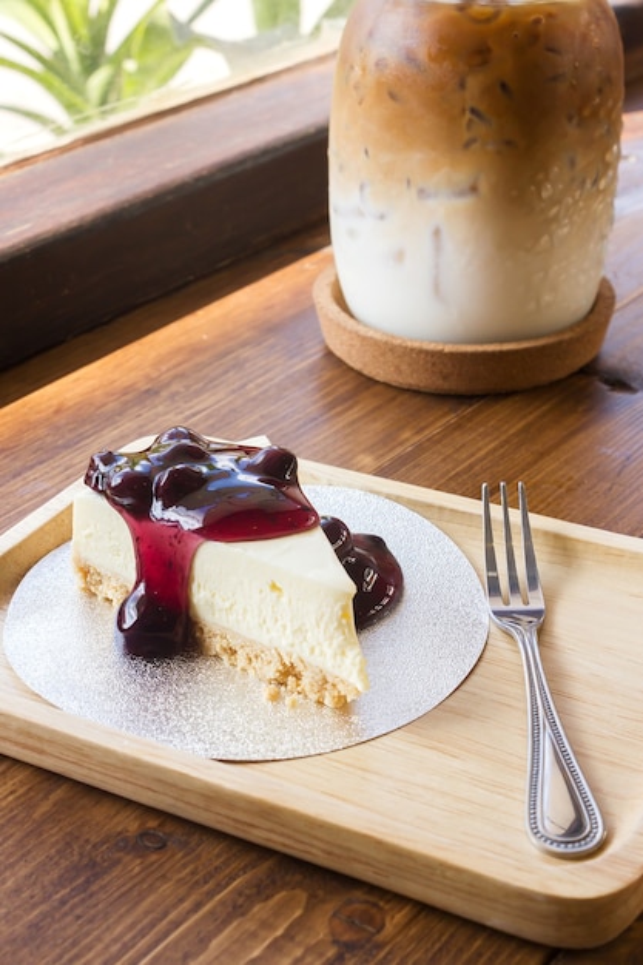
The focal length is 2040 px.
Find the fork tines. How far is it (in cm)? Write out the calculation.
Position in the image: (509, 551)
Edges: (501, 483), (517, 601)
Size in pixels = √((517 − 501)² + (601 − 483)²) = 119 px
Actual size ≈ 4.0 cm
Distance from the camera = focal length × actual size / size in pixels = 2040 × 4.0 / 119 = 68.6 cm
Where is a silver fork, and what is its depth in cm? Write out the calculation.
Position in the image: (548, 739)
Edges: (501, 483), (572, 856)
Size in pixels = √((572 − 501)² + (856 − 483)²) = 380 px
Actual size ≈ 10.9 cm
Distance from the camera = focal length × actual size / size in pixels = 2040 × 10.9 / 380 = 58.5 cm
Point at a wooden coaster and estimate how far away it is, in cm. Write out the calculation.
Position in the image: (458, 359)
Edges: (326, 341), (594, 356)
Size in pixels = √((594 − 326)² + (356 − 341)²) = 268 px
Actual size ≈ 11.0 cm
Distance from the camera = focal length × actual size / size in pixels = 2040 × 11.0 / 268 = 83.7 cm
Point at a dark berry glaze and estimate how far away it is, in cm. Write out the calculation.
Position in the image: (215, 511)
Edges: (85, 480), (387, 551)
Size in pixels = √((387 − 85)² + (551 − 480)²) = 310 px
Actual size ≈ 9.9 cm
Distance from the camera = focal length × actual size / size in pixels = 2040 × 9.9 / 310 = 65.1 cm
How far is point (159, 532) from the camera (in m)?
0.649
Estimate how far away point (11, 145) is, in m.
0.975
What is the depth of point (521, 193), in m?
0.778
